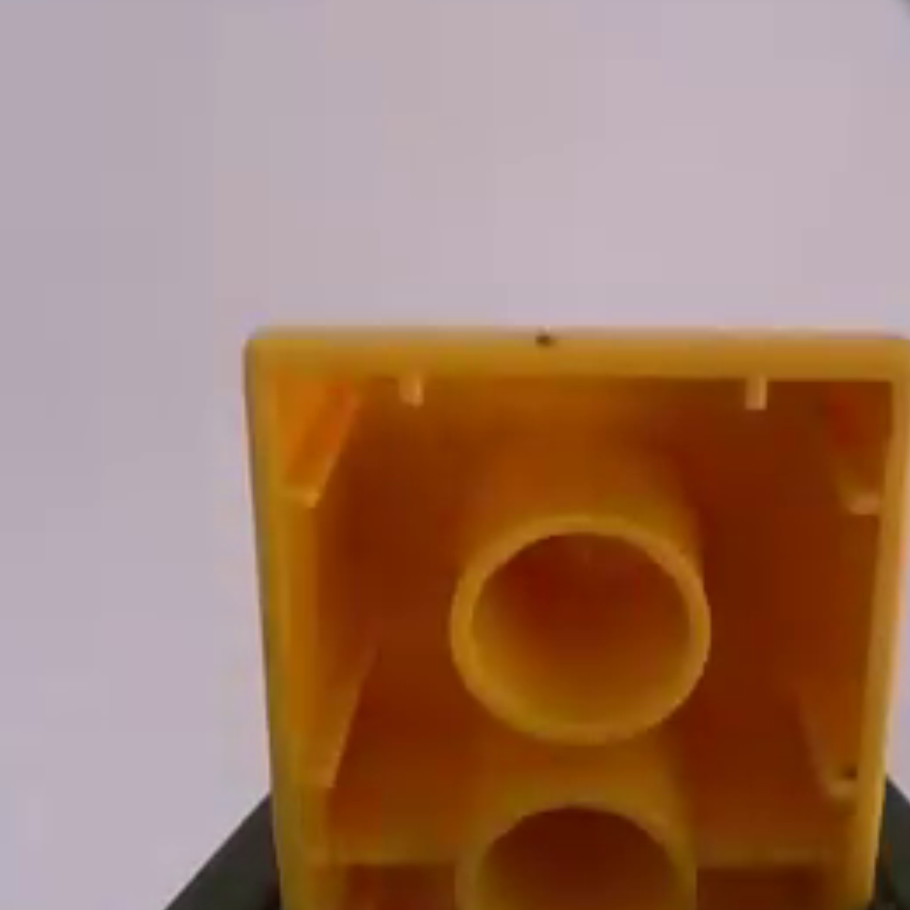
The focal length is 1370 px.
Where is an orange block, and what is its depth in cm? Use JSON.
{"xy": [586, 568], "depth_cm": 7.8}
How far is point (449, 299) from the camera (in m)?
0.351
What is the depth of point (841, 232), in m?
0.485
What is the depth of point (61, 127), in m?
0.280
